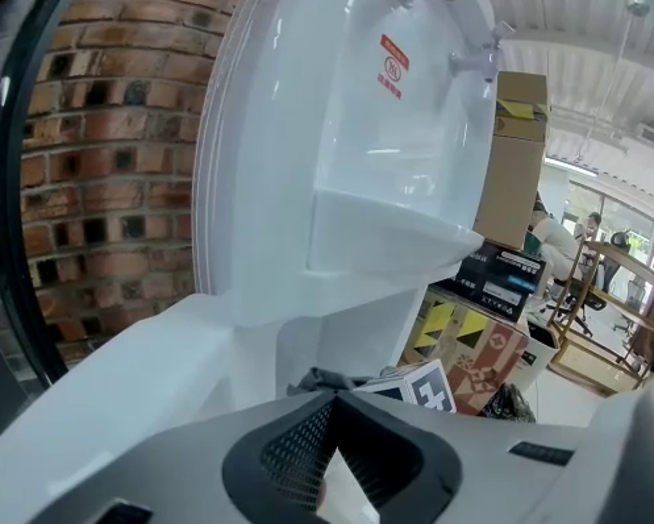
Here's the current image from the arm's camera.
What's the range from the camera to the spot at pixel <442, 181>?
The camera is 20.7 centimetres from the spot at pixel <442, 181>.
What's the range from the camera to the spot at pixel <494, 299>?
The camera is 38.7 centimetres from the spot at pixel <494, 299>.
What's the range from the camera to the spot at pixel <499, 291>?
The camera is 37.6 centimetres from the spot at pixel <499, 291>.
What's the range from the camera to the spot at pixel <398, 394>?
The camera is 15.9 centimetres from the spot at pixel <398, 394>.
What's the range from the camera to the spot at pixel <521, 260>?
The camera is 33.2 centimetres from the spot at pixel <521, 260>.
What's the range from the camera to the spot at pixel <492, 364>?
The camera is 33.0 centimetres from the spot at pixel <492, 364>.
